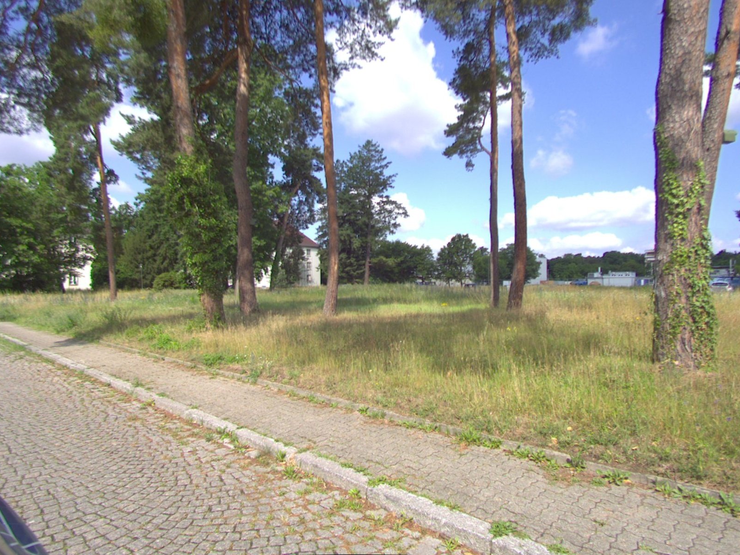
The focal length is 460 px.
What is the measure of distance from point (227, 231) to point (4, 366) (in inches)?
215

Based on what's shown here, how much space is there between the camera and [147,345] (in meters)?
10.5

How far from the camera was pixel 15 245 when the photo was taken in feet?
178

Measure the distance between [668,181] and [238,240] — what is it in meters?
15.6

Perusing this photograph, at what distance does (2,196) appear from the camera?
4979cm

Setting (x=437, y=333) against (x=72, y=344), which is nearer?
(x=437, y=333)

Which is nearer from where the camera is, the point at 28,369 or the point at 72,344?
the point at 28,369

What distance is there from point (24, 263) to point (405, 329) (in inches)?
2240

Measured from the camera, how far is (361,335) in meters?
9.65

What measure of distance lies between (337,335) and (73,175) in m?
36.1

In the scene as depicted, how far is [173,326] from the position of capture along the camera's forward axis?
44.0 ft

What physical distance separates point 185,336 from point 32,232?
166 ft

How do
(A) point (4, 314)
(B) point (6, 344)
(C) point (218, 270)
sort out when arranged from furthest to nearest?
1. (A) point (4, 314)
2. (B) point (6, 344)
3. (C) point (218, 270)

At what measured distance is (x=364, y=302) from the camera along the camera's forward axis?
2945 cm

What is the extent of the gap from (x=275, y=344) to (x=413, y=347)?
252 centimetres

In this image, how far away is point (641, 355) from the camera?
6415 mm

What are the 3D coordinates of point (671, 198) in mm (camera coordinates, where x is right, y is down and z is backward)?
(3489, -886, -5423)

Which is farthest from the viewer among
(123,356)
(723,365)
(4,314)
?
(4,314)

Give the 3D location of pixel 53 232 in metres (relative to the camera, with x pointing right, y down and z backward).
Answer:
(-40.49, -5.54, -58.07)

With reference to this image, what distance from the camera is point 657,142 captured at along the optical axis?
5478mm

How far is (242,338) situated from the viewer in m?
9.76

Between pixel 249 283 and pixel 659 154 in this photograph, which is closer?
pixel 659 154

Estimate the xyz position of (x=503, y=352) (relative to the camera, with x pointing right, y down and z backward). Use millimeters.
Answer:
(2083, 1134, -7263)
